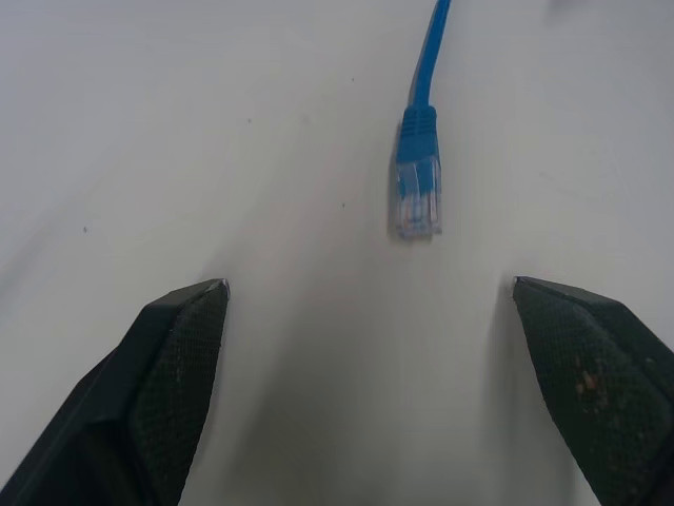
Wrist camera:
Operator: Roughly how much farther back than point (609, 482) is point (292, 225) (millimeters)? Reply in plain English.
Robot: Just about 45 millimeters.
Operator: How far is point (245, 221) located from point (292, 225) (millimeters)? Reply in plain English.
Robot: 13 millimeters
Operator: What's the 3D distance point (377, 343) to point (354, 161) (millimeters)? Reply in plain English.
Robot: Roughly 51 millimeters.
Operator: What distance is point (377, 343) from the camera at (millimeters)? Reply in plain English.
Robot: Looks like 99 millimeters.
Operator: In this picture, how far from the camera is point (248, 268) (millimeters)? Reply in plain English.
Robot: That's 107 millimeters.
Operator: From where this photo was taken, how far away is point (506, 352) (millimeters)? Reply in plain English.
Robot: Estimated at 98 millimeters.
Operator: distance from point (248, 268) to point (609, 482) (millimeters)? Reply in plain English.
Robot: Roughly 85 millimeters in a straight line.
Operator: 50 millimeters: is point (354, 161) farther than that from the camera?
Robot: Yep
